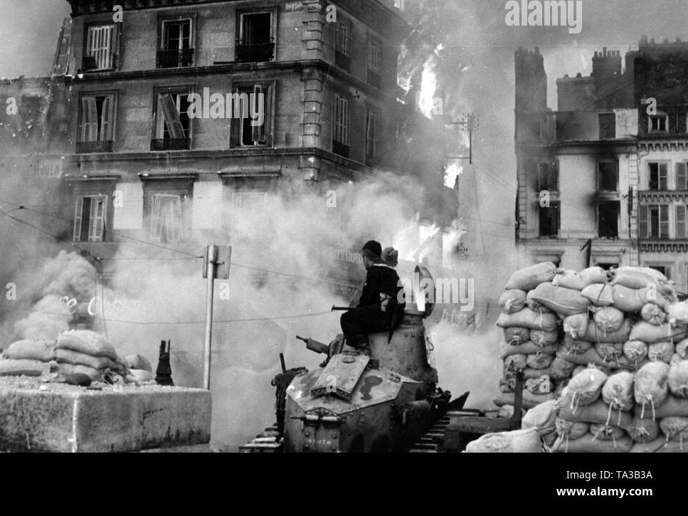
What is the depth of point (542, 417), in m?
9.398
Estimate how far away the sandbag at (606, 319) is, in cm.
1014.8
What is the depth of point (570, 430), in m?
9.125
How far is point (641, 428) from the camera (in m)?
8.938
